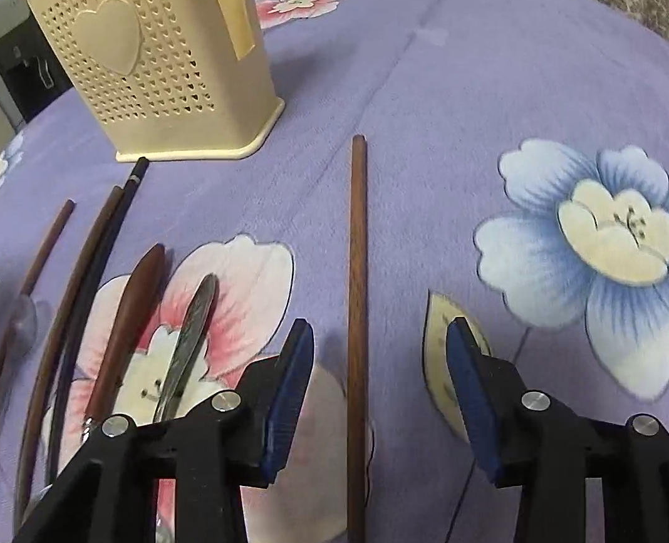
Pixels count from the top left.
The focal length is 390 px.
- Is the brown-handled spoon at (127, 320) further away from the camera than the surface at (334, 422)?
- Yes
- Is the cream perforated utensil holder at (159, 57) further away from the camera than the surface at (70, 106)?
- No
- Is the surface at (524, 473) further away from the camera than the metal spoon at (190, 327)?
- No
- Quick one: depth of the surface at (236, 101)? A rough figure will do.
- Around 0.20 m
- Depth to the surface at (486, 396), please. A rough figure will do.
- Around 0.08 m
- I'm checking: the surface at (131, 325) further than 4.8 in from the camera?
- Yes
